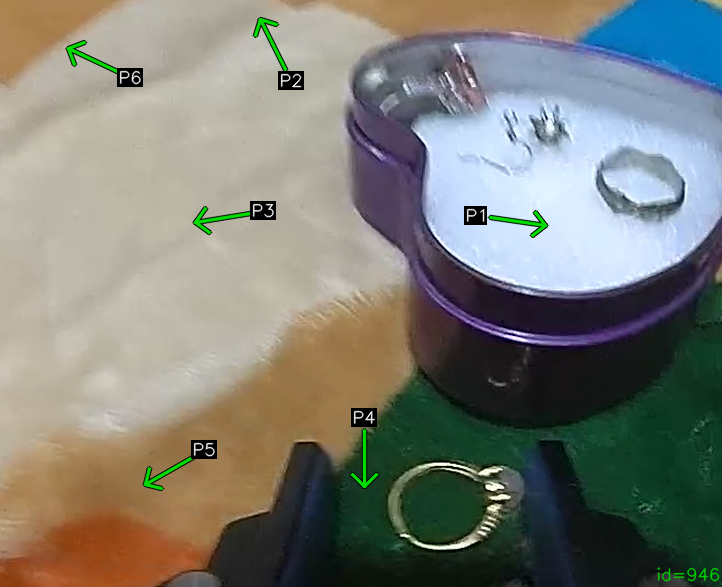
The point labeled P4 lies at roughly 12.6 centimetres from the camera.
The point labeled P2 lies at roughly 22.0 centimetres from the camera.
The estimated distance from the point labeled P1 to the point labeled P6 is 16.6 centimetres.
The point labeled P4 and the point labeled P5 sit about 4.3 centimetres from each other.
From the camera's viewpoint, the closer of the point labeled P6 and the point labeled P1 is the point labeled P1.
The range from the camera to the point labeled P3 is 17.0 centimetres.
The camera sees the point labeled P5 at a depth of 12.4 centimetres.
